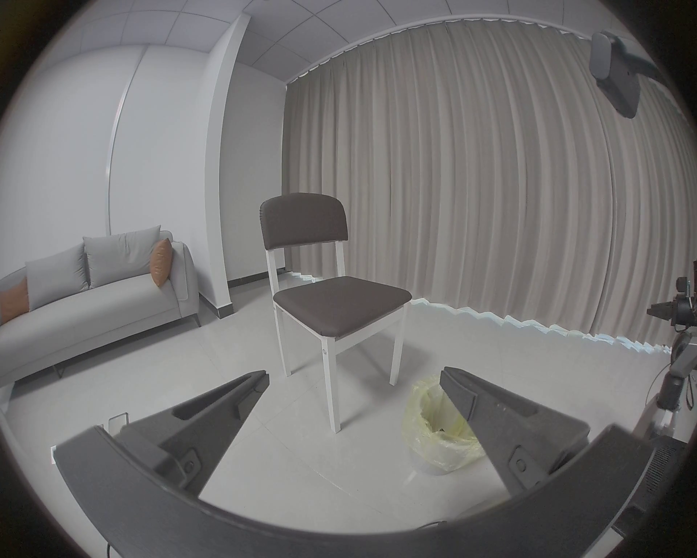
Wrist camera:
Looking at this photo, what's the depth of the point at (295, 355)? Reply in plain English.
The picture puts the point at (295, 355) at a depth of 3.2 feet.
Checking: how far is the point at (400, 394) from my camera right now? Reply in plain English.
The z-distance from the camera to the point at (400, 394) is 2.3 feet.
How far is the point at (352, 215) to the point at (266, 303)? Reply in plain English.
The 3D distance between the point at (352, 215) and the point at (266, 303) comes to 3.9 feet.
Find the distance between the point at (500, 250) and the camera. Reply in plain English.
The range from the camera to the point at (500, 250) is 3.9 feet.
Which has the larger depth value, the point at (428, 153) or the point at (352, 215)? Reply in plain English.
In terms of distance to the camera, between the point at (428, 153) and the point at (352, 215) the larger belongs to the point at (352, 215).
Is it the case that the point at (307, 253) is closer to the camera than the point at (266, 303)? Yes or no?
No
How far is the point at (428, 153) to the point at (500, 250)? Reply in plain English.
Straight-line distance, the point at (428, 153) to the point at (500, 250): 3.2 feet.
